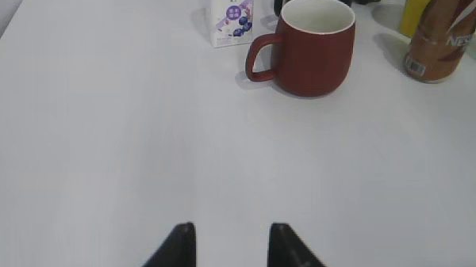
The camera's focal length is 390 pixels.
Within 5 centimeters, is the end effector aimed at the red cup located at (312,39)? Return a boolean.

false

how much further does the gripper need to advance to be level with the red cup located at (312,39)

30.1 centimeters

